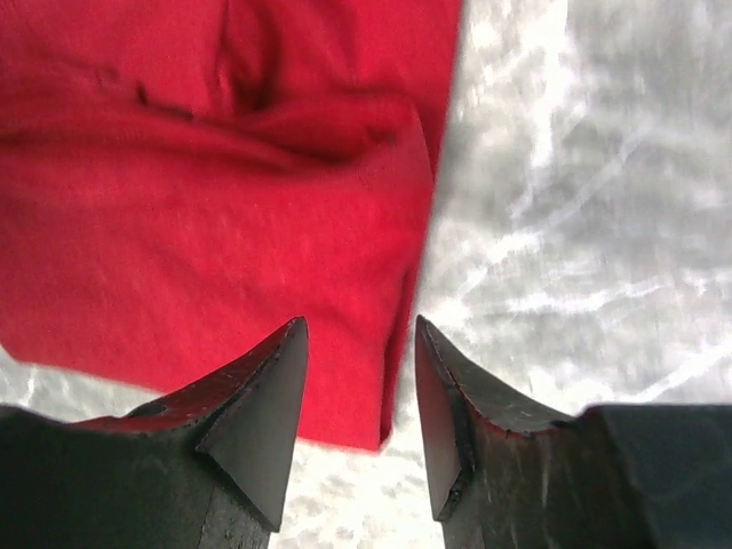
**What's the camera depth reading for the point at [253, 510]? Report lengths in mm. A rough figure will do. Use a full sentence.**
Judging by eye, the point at [253, 510] is 87 mm from the camera.

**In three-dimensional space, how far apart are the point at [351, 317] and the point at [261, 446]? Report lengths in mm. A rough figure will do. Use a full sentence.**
As the crow flies, the point at [351, 317] to the point at [261, 446] is 133 mm.

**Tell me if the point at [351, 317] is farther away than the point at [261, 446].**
Yes.

